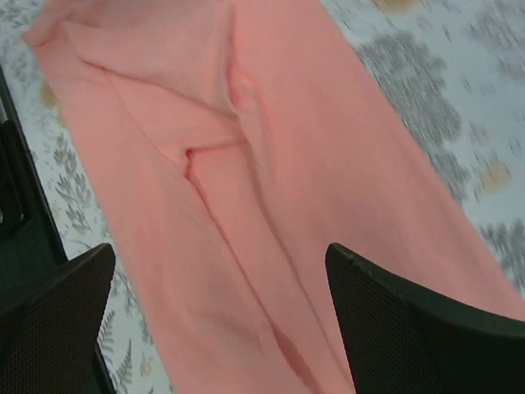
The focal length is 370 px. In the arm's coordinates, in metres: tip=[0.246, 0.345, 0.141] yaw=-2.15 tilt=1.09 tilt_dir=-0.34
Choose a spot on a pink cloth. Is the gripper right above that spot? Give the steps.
Pink cloth: at (239, 144)
Spot straight below the gripper: (295, 257)
Error right in the picture ≈ -0.041 m
Error up in the picture ≈ 0.088 m
Picture right, in the arm's axes = (cos(yaw), sin(yaw)) = (cos(-2.15), sin(-2.15)) = (-0.547, -0.837)
Picture up, in the arm's axes = (-sin(yaw), cos(yaw)) = (0.837, -0.547)
Move = error right · picture right + error up · picture up = -0.041 · (-0.547, -0.837) + 0.088 · (0.837, -0.547) = (0.096, -0.014) m
New position = tip + move = (0.246, 0.345) + (0.096, -0.014) = (0.342, 0.331) m
Length of the move = √(0.096² + (-0.014)²) = 0.097 m
Lined up (within 0.02 m)? 0.097 ≥ 0.02, so no
